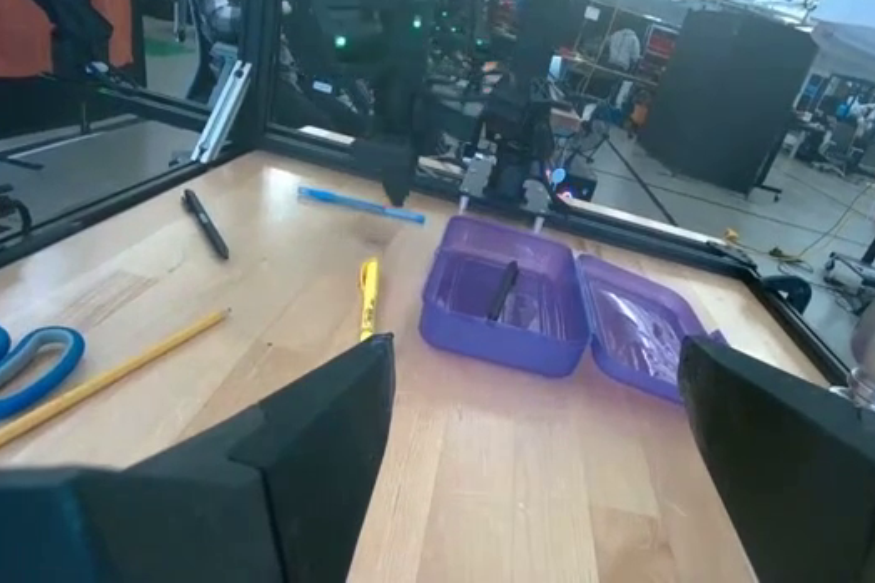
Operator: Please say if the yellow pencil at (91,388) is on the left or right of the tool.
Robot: Left.
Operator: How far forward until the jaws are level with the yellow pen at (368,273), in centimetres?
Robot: 36.5 cm.
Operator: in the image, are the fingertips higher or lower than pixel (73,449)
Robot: Higher.
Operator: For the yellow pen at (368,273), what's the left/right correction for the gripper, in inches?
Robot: Left 4.7 in.
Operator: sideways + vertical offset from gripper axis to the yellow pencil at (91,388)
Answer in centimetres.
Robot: Left 22.9 cm / down 10.4 cm.
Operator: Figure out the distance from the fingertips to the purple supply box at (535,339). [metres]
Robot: 0.302 m.
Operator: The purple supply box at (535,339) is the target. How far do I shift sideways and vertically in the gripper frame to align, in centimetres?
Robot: Right 2.3 cm / down 13.0 cm.
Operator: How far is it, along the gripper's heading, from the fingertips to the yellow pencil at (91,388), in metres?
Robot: 0.159 m.
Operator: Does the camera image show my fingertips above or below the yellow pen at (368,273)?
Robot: Below.
